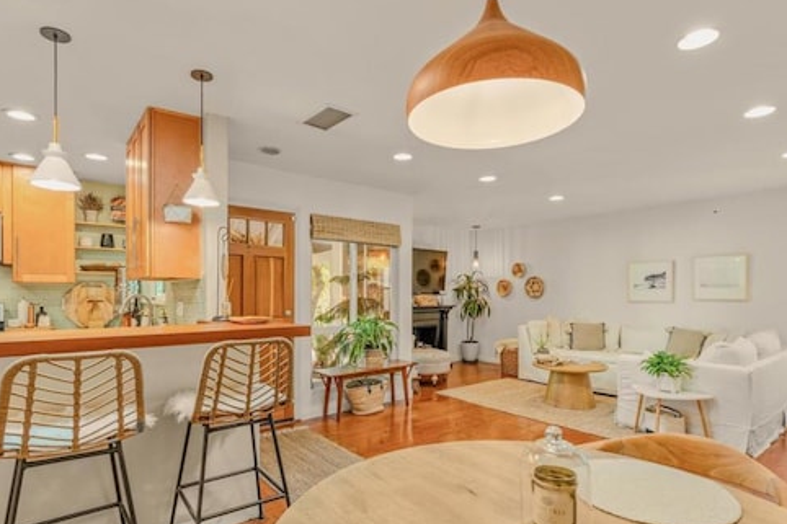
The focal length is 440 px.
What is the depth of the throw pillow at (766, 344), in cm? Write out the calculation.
Opposite edges: (755, 347), (780, 338)
True size ~ 27.0 cm
Size in the image = sqrt((780 - 755)**2 + (347 - 338)**2) = 27 px
Depth = focal length * true size / size in the image = 440 * 27.0 / 27 = 440.0 cm
